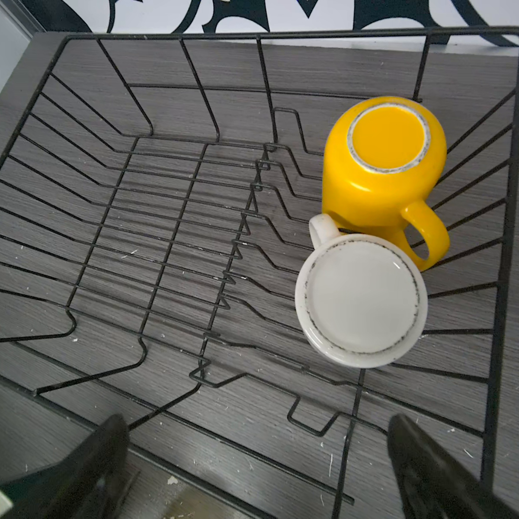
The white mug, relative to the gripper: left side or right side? Pretty sure it's right.
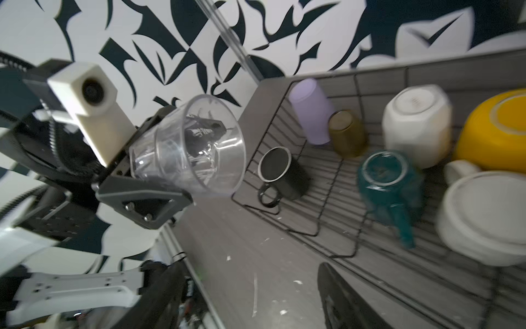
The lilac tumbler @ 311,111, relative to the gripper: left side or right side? Pretty sure it's right.
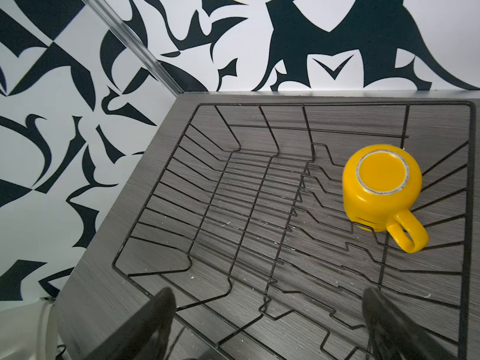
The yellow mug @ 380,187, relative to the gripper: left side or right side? Pretty sure it's right.
